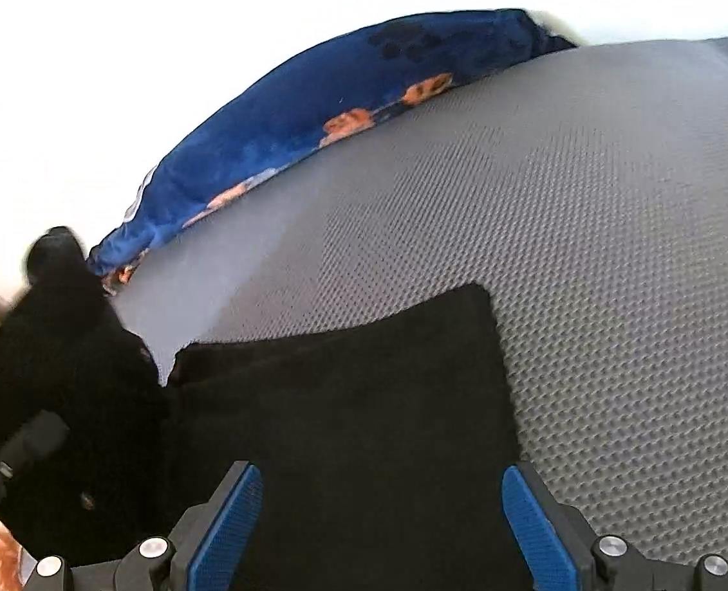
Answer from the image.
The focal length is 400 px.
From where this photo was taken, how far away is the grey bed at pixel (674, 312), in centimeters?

Estimated at 16.2 centimeters.

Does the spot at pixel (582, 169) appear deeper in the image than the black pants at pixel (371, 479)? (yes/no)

Yes.

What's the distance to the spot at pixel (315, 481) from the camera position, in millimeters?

Depth: 206 millimeters.

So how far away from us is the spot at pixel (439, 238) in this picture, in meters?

The spot at pixel (439, 238) sits about 0.278 meters away.

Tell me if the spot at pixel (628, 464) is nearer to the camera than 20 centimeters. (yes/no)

Yes.

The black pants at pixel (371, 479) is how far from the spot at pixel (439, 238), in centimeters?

That's roughly 16.9 centimeters.

